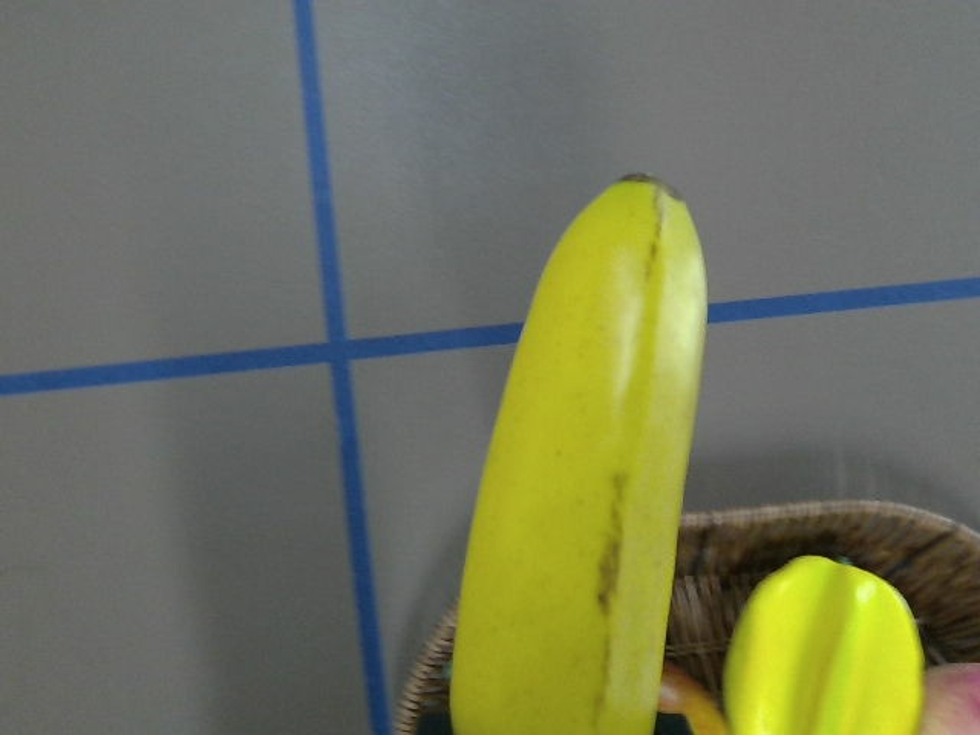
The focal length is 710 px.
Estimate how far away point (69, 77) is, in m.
0.368
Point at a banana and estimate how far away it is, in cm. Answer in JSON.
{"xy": [573, 532], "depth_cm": 12.8}
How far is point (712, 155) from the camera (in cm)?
36.7
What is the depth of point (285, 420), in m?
0.355
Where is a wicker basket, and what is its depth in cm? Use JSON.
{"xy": [924, 552], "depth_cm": 31.4}
